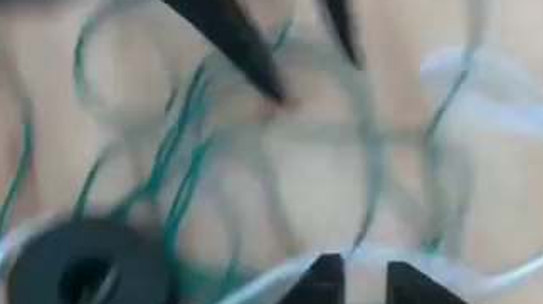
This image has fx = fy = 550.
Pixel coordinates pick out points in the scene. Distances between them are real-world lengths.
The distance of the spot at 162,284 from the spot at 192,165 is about 7 centimeters.
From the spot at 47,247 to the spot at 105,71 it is 10 centimeters.
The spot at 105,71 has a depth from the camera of 30 centimeters.
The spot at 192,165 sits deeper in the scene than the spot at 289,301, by 21 centimeters.
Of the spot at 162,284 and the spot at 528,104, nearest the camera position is the spot at 162,284.
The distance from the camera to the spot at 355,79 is 29 centimeters.
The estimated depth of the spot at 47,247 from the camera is 24 centimeters.
